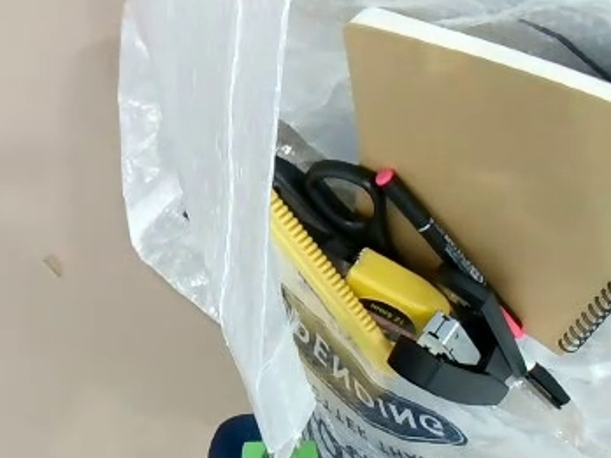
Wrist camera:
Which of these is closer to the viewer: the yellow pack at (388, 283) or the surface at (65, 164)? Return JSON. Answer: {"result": "yellow pack at (388, 283)"}
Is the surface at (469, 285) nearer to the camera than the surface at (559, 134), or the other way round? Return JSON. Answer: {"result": "surface at (559, 134)"}
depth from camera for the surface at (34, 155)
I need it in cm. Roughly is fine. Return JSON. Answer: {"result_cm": 32}
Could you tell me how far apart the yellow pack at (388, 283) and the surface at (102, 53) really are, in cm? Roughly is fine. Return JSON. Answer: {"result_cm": 19}
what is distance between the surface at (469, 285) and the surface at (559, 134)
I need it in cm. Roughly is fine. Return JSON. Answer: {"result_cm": 9}
